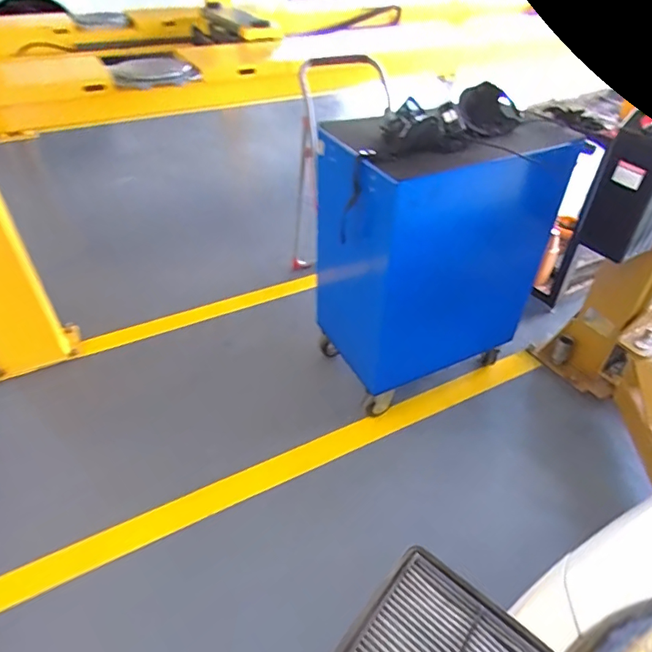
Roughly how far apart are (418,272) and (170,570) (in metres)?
1.163

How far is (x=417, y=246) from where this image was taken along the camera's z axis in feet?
4.361

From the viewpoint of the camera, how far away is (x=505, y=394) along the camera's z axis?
179.4 centimetres

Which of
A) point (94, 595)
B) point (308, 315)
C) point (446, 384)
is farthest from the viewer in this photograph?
point (308, 315)

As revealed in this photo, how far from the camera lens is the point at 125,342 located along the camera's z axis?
6.613ft

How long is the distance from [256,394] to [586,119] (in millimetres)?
1711

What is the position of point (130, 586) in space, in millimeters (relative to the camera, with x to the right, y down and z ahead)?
(-576, 768, 1408)

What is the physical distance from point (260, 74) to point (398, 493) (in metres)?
1.808

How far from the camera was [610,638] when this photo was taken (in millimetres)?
595

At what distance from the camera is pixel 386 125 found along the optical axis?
1277 millimetres

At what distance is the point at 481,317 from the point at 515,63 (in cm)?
112.4

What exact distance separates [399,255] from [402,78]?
1.013 metres

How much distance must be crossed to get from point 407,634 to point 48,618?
135.4cm

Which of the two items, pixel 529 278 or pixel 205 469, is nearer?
pixel 529 278

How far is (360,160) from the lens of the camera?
120.2 centimetres

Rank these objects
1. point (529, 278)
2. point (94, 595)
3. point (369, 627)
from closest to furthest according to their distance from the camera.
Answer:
point (369, 627), point (94, 595), point (529, 278)

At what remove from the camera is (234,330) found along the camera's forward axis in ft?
6.858

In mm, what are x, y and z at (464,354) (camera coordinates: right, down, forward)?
(492, 101, 1703)

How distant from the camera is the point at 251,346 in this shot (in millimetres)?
2075

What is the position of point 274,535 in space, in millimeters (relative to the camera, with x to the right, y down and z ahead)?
(-165, 675, 1538)

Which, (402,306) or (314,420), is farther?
(314,420)

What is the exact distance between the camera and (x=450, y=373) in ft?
5.868

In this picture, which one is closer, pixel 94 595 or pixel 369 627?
pixel 369 627
